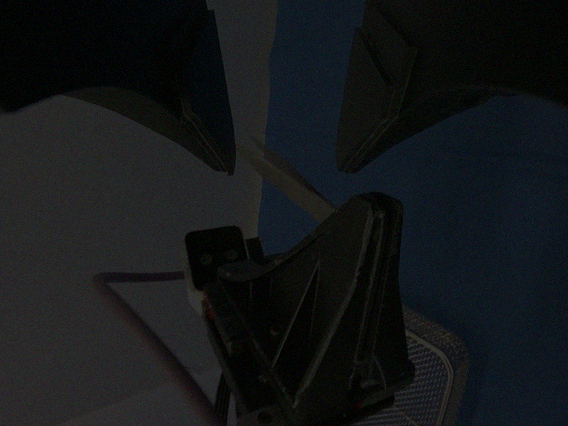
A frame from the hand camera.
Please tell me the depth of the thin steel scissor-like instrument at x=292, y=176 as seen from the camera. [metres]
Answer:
0.163 metres
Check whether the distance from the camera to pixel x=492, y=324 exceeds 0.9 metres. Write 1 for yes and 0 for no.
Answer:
0
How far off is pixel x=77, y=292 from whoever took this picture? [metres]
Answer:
0.656 metres
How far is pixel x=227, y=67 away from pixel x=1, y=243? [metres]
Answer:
0.510 metres
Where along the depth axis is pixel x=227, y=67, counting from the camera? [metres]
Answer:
0.706 metres
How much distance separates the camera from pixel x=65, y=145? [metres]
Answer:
0.582 metres
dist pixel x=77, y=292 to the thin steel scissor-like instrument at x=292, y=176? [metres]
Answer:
0.655 metres
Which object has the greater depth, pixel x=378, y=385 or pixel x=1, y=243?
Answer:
pixel x=1, y=243
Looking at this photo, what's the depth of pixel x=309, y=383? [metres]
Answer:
0.121 metres
